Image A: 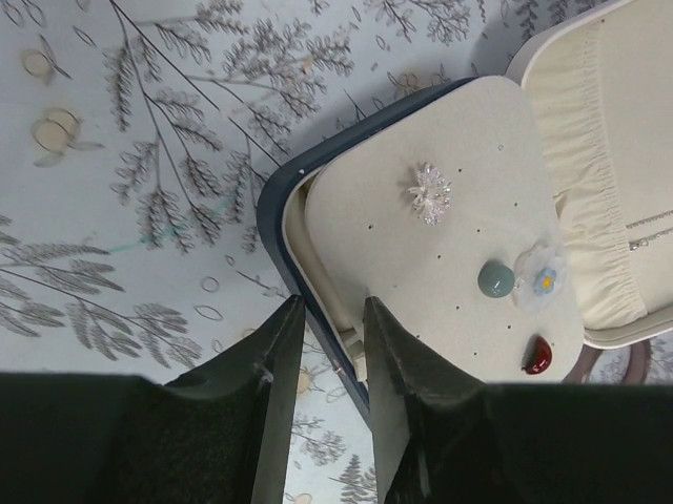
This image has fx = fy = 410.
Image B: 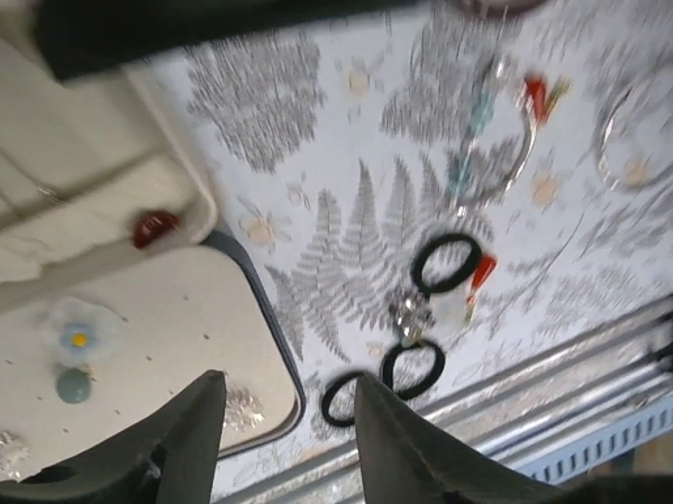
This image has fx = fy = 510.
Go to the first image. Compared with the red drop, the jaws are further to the left in the image.
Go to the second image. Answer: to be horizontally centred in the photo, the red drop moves right.
